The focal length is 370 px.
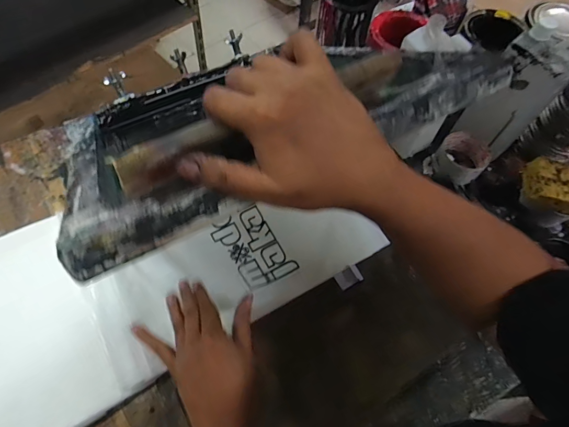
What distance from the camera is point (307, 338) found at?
768 millimetres

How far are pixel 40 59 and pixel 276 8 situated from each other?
1385 millimetres

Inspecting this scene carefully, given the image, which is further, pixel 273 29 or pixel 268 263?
pixel 273 29

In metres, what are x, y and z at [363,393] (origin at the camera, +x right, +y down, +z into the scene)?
(0.151, 0.344, 0.706)

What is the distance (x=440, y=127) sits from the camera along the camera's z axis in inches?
24.41

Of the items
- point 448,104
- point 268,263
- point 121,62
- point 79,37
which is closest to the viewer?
point 448,104

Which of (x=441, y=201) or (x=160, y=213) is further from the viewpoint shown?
(x=441, y=201)

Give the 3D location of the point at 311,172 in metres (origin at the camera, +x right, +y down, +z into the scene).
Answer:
(0.019, -0.027, 0.250)

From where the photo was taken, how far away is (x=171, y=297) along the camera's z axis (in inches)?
18.49

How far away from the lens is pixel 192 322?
0.431 m

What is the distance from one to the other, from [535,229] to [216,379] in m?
0.573

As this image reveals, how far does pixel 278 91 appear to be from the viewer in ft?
0.800

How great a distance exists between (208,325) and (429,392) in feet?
1.031

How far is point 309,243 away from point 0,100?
7.868 feet

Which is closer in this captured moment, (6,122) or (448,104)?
(448,104)

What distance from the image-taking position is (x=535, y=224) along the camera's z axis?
2.083ft

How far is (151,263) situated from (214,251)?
0.102 m

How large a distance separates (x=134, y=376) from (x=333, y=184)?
1.315 feet

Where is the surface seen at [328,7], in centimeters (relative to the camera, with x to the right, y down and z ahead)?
(8.0, -37.5, 66.9)

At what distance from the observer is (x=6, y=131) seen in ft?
5.560

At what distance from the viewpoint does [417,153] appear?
0.653 m

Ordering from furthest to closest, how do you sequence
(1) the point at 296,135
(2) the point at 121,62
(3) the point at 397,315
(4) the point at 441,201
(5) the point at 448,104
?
(2) the point at 121,62, (3) the point at 397,315, (5) the point at 448,104, (4) the point at 441,201, (1) the point at 296,135

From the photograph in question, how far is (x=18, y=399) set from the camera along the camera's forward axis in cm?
48.6
